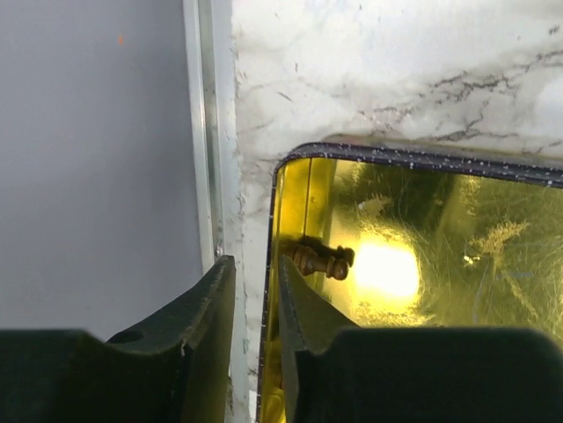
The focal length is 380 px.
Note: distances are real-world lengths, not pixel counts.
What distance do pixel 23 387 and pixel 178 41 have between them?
241mm

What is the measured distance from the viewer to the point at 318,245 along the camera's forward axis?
207 mm

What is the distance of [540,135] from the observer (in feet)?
0.520

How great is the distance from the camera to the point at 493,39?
15.6 cm

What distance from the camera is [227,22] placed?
0.657 feet

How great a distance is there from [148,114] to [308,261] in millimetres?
130

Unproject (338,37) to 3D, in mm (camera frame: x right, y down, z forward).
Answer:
(26, -81, 179)

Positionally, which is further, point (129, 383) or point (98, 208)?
point (98, 208)

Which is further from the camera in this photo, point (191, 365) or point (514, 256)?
point (514, 256)

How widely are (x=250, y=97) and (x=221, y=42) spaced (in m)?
0.038

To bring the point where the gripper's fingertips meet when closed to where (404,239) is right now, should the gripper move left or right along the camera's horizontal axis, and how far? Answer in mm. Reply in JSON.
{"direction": "right", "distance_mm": 70}

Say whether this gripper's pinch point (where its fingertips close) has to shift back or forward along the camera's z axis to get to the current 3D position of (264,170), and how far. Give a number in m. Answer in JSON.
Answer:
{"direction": "forward", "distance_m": 0.062}

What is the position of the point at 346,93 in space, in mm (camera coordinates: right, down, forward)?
(31, -56, 184)

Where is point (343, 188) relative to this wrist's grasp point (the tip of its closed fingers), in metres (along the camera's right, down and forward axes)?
(0.041, -0.032, 0.046)

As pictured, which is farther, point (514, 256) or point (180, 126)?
point (180, 126)

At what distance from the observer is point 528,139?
0.161m

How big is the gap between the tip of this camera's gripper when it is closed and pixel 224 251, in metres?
0.117

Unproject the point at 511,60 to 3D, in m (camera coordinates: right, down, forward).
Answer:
(0.093, -0.061, 0.156)

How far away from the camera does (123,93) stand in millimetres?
210

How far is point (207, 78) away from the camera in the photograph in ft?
0.757

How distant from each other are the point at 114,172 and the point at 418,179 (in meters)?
0.160

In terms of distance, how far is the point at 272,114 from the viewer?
0.200m

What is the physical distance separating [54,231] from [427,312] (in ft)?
0.618

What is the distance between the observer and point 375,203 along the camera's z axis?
0.626 feet

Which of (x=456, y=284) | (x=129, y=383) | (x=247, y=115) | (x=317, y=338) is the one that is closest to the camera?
(x=129, y=383)

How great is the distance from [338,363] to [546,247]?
0.537ft

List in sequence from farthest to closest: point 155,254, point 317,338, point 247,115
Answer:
point 155,254 > point 247,115 > point 317,338
